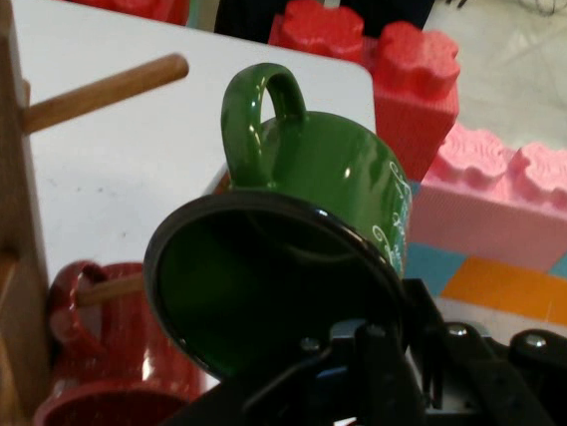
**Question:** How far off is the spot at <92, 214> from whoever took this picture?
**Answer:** about 52.6 cm

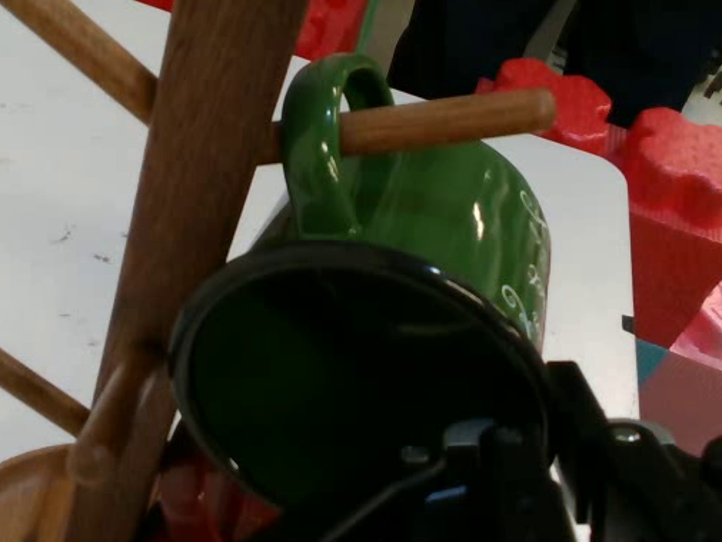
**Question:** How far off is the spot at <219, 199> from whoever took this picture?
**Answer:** about 17.1 cm

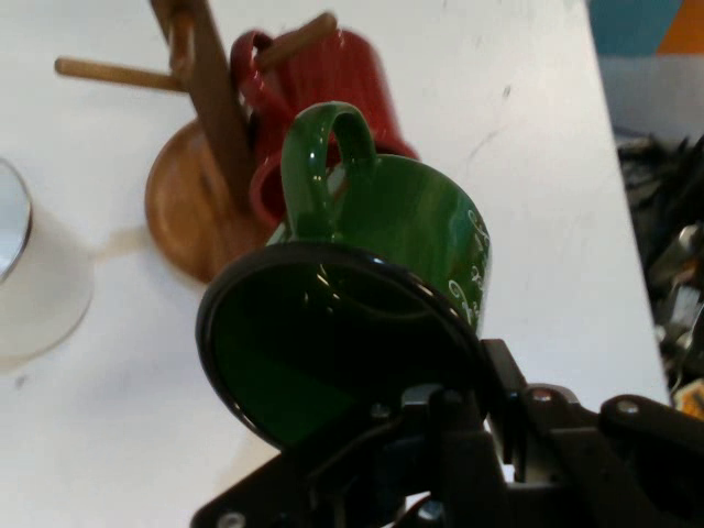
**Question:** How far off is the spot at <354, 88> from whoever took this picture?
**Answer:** about 36.6 cm

